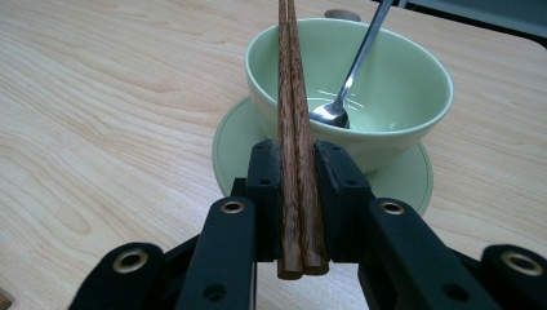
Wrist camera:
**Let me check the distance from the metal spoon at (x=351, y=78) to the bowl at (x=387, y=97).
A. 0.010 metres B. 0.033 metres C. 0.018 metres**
B

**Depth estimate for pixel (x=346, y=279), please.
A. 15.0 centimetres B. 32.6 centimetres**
A

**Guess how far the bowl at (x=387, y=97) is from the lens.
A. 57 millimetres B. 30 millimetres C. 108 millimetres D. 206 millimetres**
D

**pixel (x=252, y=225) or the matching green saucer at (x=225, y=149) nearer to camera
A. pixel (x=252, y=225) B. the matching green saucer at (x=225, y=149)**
A

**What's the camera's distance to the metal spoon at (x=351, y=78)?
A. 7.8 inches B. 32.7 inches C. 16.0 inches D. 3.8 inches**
A

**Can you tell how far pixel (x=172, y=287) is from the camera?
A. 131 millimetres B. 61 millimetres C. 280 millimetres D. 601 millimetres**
B

